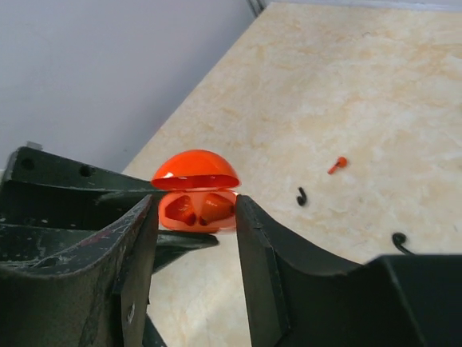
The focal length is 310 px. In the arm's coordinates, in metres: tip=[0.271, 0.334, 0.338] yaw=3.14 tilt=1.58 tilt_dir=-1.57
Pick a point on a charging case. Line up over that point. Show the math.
Charging case: pixel (196, 217)
Where the gripper would land: (206, 208)
Offset right in the image ≈ -0.007 m
Offset up in the image ≈ -0.001 m
Image right, in the arm's axes = (cos(yaw), sin(yaw)) = (cos(3.14), sin(3.14)) = (-1.000, 0.002)
Image up, in the arm's axes = (-sin(yaw), cos(yaw)) = (-0.002, -1.000)
Move = offset right * image right + offset up * image up = -0.007 * (-1.000, 0.002) + (-0.001) * (-0.002, -1.000) = (0.007, 0.001) m
Goal = tip + move = (0.271, 0.334) + (0.007, 0.001) = (0.278, 0.335) m
Distance to move = sqrt(0.007^2 + 0.001^2) = 0.007 m
Lined up before the move (within 0.02 m)? 0.007 < 0.02, so yes
